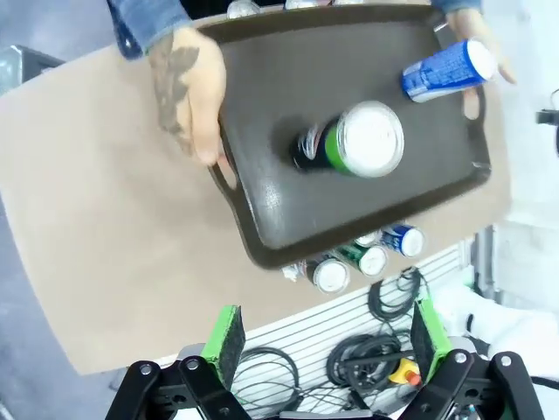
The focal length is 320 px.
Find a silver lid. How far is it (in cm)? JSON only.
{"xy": [330, 277], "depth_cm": 46.1}
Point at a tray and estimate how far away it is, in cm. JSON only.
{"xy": [298, 216], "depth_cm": 41.9}
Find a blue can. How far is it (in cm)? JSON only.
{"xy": [404, 240], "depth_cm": 49.0}
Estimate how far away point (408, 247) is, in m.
0.495
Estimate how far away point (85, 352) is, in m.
0.520
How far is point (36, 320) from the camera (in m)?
1.251
